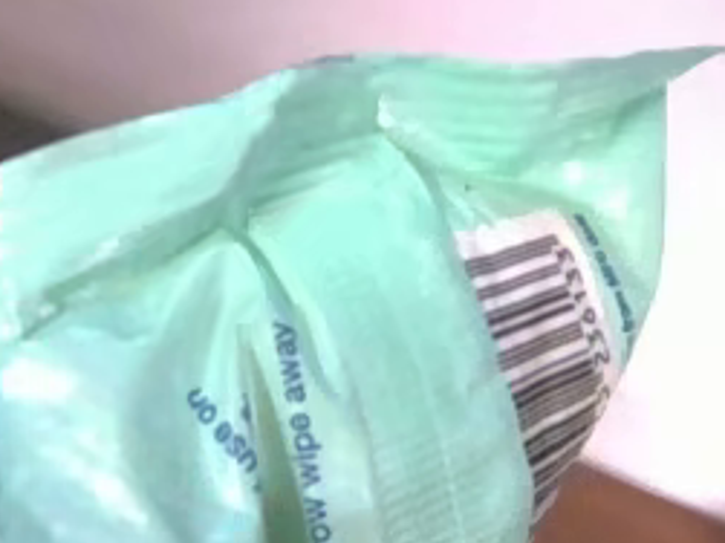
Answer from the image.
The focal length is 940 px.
I want to know how far point 264,342 is from the camera.
(A) 3.4 centimeters
(B) 6.8 centimeters
=> (B) 6.8 centimeters
I want to know how far point 622,417 is from the camera.
(A) 296.3 centimeters
(B) 135.5 centimeters
(C) 62.0 centimeters
=> (C) 62.0 centimeters
I want to know how far point 278,180 is from the camera.
(A) 13.4 centimeters
(B) 7.4 centimeters
(C) 24.2 centimeters
=> (B) 7.4 centimeters
I want to know how far point 680,408 is from the camera.
(A) 110.6 centimeters
(B) 59.9 centimeters
=> (B) 59.9 centimeters
I want to know how far point 59,400 is from the camera.
(A) 6.5 centimeters
(B) 3.1 centimeters
(C) 1.4 centimeters
(D) 13.6 centimeters
=> (A) 6.5 centimeters
I want to know how far point 506,168 is from the camera.
(A) 8.4 centimeters
(B) 4.0 centimeters
(C) 17.6 centimeters
=> (A) 8.4 centimeters
